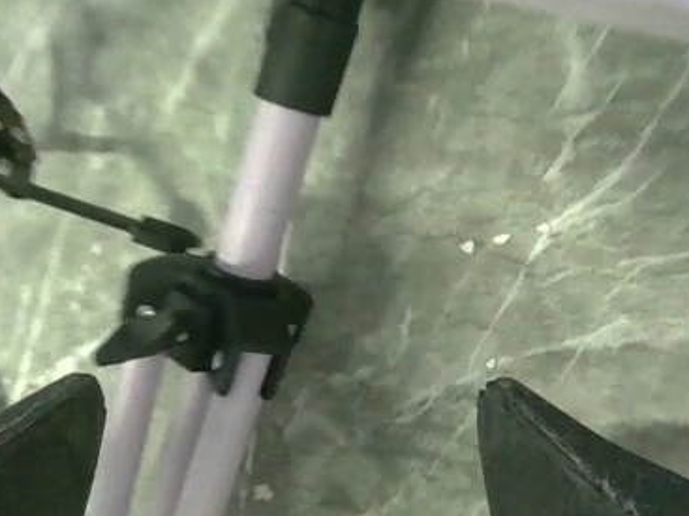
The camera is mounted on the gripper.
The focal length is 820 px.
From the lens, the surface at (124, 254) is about 34 cm away.
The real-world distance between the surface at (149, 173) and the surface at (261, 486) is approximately 13 cm.
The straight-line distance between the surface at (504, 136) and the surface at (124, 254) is 17 cm.
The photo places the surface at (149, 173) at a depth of 33 cm.
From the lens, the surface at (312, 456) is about 28 cm away.
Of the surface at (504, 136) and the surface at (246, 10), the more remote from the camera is the surface at (246, 10).
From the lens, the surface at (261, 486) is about 30 cm away.
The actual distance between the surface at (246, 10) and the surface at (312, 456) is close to 16 cm.
